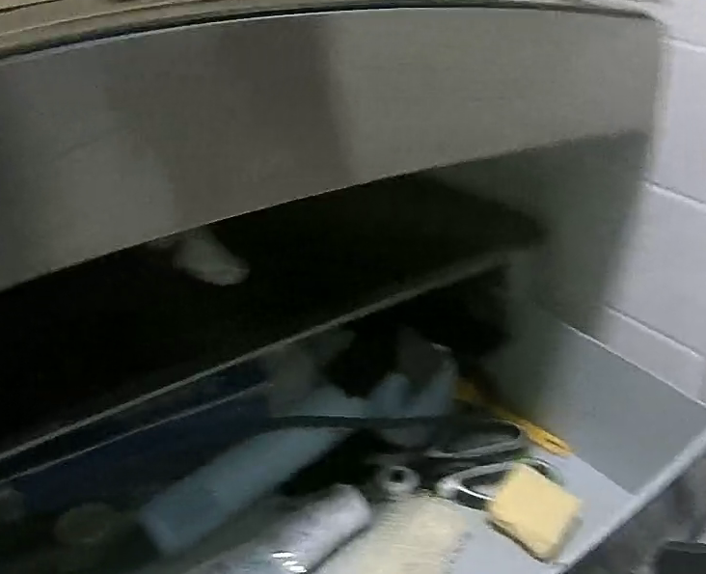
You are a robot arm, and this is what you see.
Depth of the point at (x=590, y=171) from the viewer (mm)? 521mm
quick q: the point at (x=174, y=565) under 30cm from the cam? no
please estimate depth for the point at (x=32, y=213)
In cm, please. 20.9cm
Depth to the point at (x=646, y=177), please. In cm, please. 48.5cm
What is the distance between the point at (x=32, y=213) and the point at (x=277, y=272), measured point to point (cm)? 26.4cm
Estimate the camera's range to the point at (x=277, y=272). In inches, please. 18.4in
